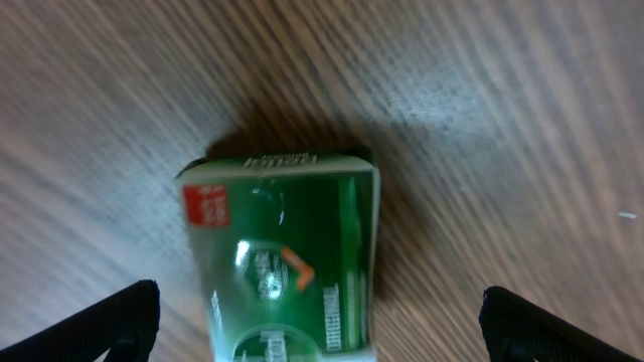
Guess how far pixel column 609, row 158 is from the lens. Report lengths in m.
=> approx. 0.109 meters
Guess how far pixel column 608, row 94 is from the lens. Report lengths in m.
=> approx. 0.101 meters
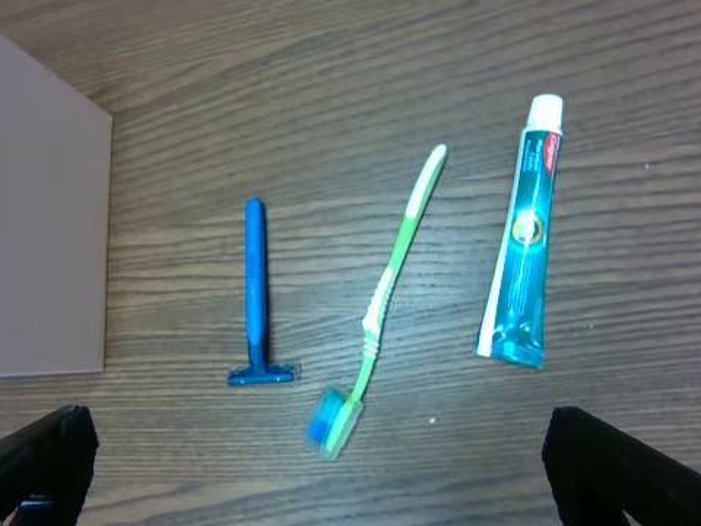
Guess how far pixel column 605, row 490 is from the lens. Report lengths in m.
=> approx. 0.078 meters
Guess how far pixel column 303, row 124 is from the lens. Report lengths in m.
=> approx. 0.311 meters
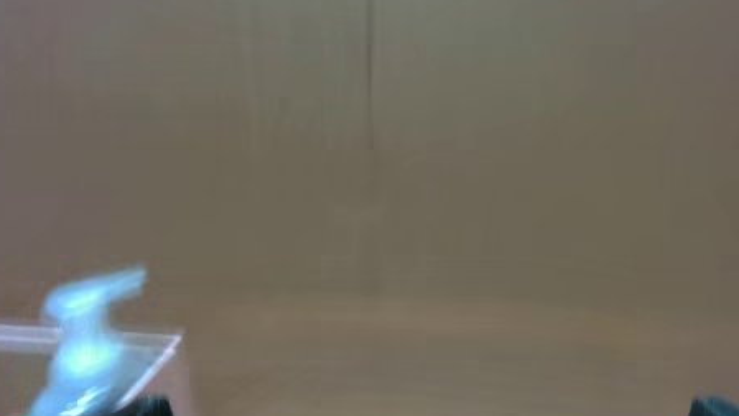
Guess how far pixel column 573, row 58 is from the lens. Report lengths in m.
=> approx. 0.552 meters
Guess how far pixel column 221, row 12 is from the lens. Report lengths in m.
=> approx. 0.603 meters
